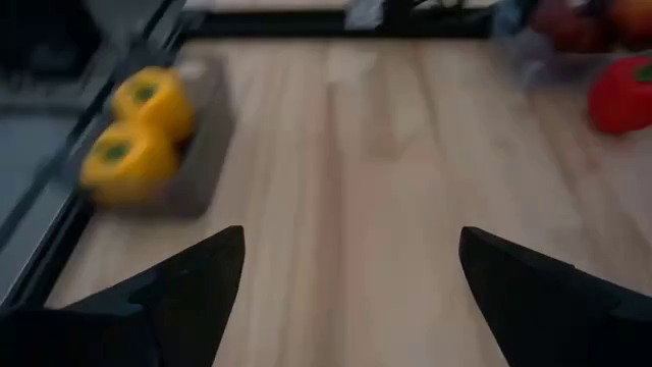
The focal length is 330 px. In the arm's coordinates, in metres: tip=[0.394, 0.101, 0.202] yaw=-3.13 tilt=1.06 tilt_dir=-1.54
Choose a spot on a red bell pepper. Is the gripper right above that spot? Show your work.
Red bell pepper: pixel (621, 90)
Spot straight below the gripper: below the picture
Error right in the picture ≈ 0.305 m
Error up in the picture ≈ 0.256 m
Picture right, in the arm's axes = (cos(yaw), sin(yaw)) = (cos(-3.13), sin(-3.13)) = (-1.000, -0.012)
Picture up, in the arm's axes = (-sin(yaw), cos(yaw)) = (0.012, -1.000)
Move = error right × picture right + error up × picture up = 0.305 × (-1.000, -0.012) + 0.256 × (0.012, -1.000) = (-0.302, -0.260) m
New position = tip + move = (0.394, 0.101) + (-0.302, -0.260) = (0.092, -0.159) m
Length of the move = √((-0.302)² + (-0.260)²) = 0.399 m
Lined up (within 0.02 m)? 0.399 ≥ 0.02, so no
